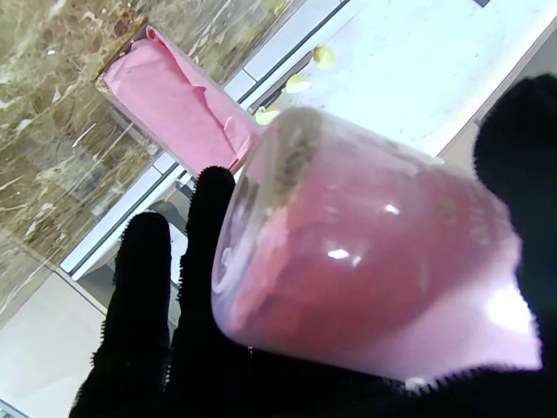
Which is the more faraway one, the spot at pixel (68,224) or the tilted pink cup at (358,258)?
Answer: the spot at pixel (68,224)
